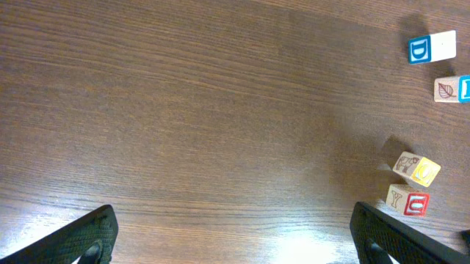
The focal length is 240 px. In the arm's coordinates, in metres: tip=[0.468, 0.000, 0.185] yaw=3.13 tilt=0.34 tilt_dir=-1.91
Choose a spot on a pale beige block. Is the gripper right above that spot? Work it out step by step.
Pale beige block: pixel (446, 84)
Going straight down, the gripper lands at: (216, 139)
Error right in the picture ≈ 0.280 m
Error up in the picture ≈ 0.068 m
Picture right, in the arm's axes = (cos(yaw), sin(yaw)) = (cos(3.13), sin(3.13)) = (-1.000, 0.012)
Picture up, in the arm's axes = (-sin(yaw), cos(yaw)) = (-0.012, -1.000)
Move = error right * picture right + error up * picture up = 0.280 * (-1.000, 0.012) + 0.068 * (-0.012, -1.000) = (-0.281, -0.065) m
Goal = tip + move = (0.468, 0.000) + (-0.281, -0.065) = (0.187, -0.065) m
Length of the move = sqrt((-0.281)^2 + (-0.065)^2) = 0.288 m
Lined up (within 0.02 m)? 0.288 >= 0.02, so no
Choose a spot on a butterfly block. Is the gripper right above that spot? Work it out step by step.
Butterfly block: pixel (413, 167)
Going straight down, the gripper lands at: (216, 139)
Error right in the picture ≈ 0.240 m
Error up in the picture ≈ -0.034 m
Picture right, in the arm's axes = (cos(yaw), sin(yaw)) = (cos(3.13), sin(3.13)) = (-1.000, 0.012)
Picture up, in the arm's axes = (-sin(yaw), cos(yaw)) = (-0.012, -1.000)
Move = error right * picture right + error up * picture up = 0.240 * (-1.000, 0.012) + (-0.034) * (-0.012, -1.000) = (-0.240, 0.037) m
Goal = tip + move = (0.468, 0.000) + (-0.240, 0.037) = (0.228, 0.037) m
Length of the move = sqrt((-0.240)^2 + 0.037^2) = 0.243 m
Lined up (within 0.02 m)? 0.243 >= 0.02, so no
